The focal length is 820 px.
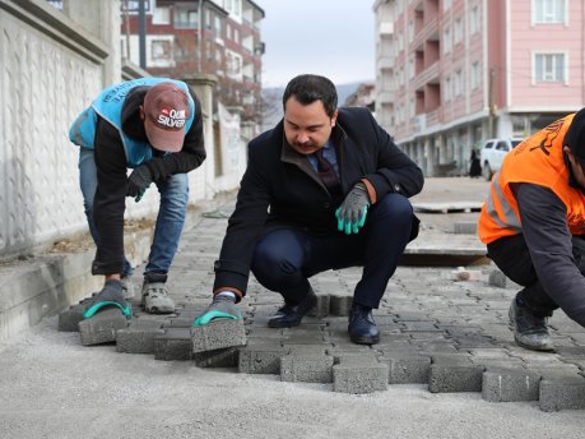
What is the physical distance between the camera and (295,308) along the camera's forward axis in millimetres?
4190

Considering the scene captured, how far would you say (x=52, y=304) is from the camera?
467cm

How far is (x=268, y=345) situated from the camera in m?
3.59

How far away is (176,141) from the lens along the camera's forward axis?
4.11 m

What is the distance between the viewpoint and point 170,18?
70.8 m

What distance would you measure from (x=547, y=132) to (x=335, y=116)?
924 mm

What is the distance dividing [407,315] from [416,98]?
54.8 m

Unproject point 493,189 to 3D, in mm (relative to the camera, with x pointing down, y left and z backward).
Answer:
(-136, -912, -3673)

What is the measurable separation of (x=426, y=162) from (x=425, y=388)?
56.1 m

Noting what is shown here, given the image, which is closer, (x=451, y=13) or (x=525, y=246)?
(x=525, y=246)

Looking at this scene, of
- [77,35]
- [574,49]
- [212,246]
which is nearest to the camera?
[77,35]

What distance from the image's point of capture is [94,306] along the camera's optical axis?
4.04 metres

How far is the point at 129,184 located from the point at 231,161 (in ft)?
48.8

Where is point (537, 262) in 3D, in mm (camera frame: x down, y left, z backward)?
(167, -958, -3165)

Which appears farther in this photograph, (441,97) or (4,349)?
(441,97)

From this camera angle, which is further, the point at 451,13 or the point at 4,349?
the point at 451,13

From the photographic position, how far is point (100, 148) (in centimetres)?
421

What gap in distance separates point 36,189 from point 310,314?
2.19 m

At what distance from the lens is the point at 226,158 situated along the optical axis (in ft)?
58.0

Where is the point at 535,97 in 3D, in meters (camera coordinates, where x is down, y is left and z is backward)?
(-5.53, -11.04, -36.72)

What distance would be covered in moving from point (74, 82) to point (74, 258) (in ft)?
7.00

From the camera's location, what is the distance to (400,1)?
62144 mm

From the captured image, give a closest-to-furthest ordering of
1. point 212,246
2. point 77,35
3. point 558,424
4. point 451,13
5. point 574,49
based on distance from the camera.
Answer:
1. point 558,424
2. point 77,35
3. point 212,246
4. point 574,49
5. point 451,13
